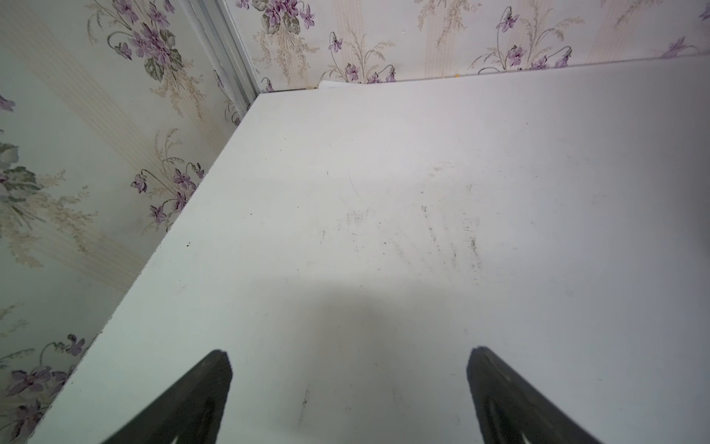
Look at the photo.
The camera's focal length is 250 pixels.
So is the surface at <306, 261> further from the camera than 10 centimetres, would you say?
yes
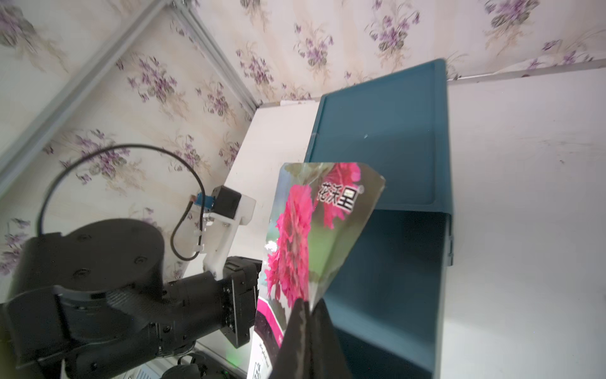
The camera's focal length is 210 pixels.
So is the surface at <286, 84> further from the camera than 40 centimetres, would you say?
yes
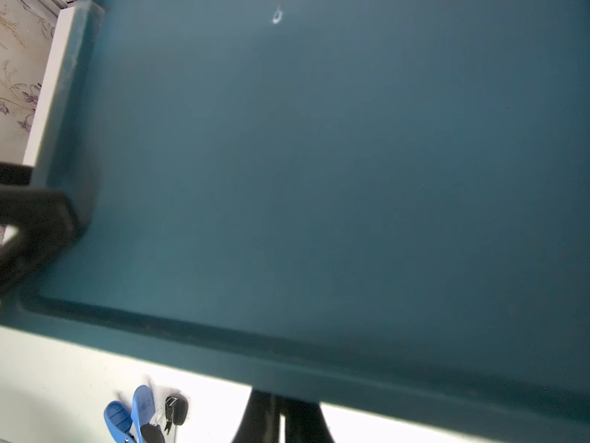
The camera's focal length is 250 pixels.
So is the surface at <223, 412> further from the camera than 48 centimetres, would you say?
no
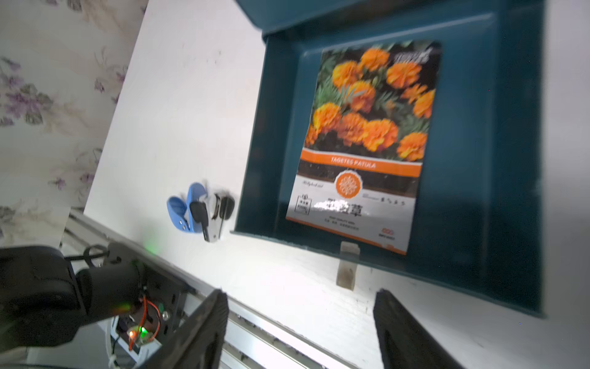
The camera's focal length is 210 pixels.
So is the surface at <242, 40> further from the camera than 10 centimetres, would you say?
yes
